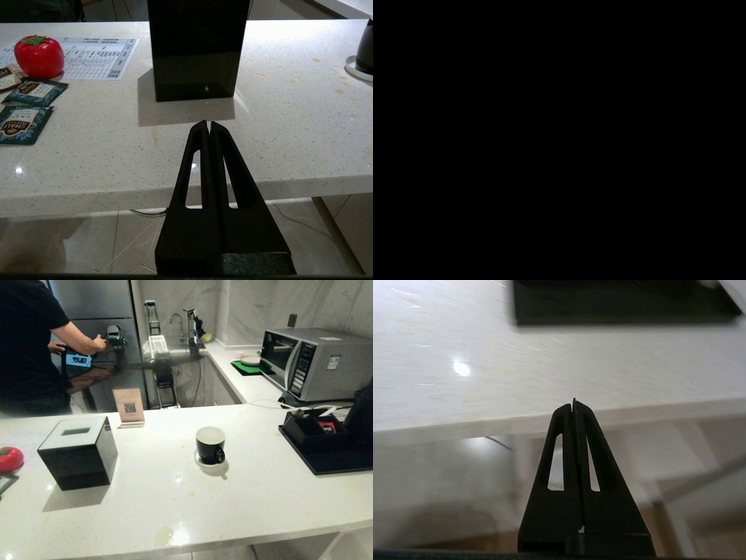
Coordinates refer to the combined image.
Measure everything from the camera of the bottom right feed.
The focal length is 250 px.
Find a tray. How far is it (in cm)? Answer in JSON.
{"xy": [624, 307], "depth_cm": 37.2}
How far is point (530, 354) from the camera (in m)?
0.319
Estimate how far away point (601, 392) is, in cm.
30.1
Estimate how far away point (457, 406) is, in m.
0.271
